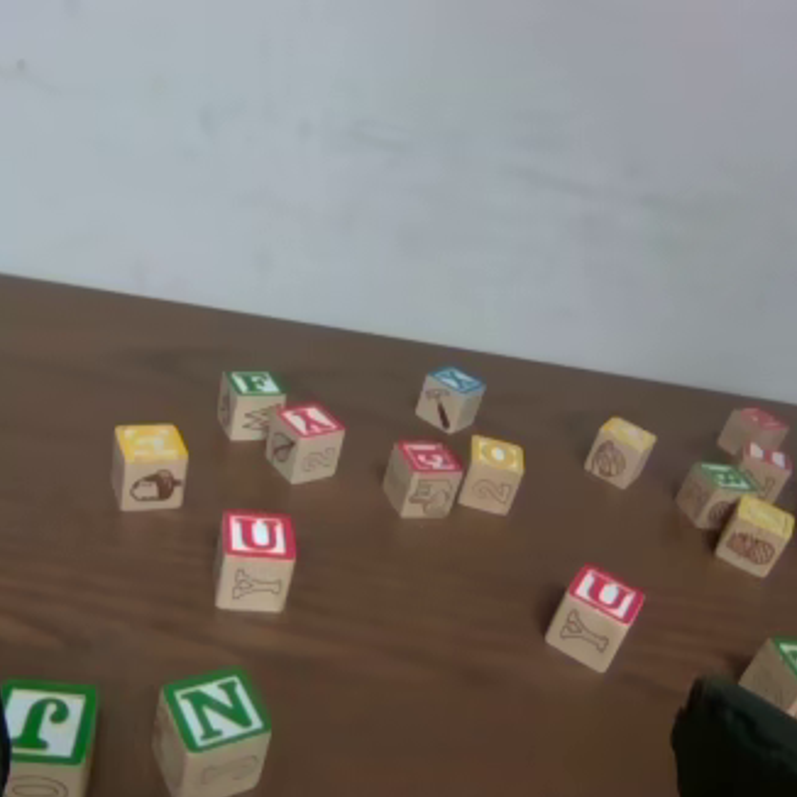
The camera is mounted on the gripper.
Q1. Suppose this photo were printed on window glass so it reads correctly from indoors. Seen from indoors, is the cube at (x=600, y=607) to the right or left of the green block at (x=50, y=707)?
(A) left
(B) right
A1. B

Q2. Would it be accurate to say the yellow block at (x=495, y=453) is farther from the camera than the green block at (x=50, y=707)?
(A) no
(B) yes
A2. B

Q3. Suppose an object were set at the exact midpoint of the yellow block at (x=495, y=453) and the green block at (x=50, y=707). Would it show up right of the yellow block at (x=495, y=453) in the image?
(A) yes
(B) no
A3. B

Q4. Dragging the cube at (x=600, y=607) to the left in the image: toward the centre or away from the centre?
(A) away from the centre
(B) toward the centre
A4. B

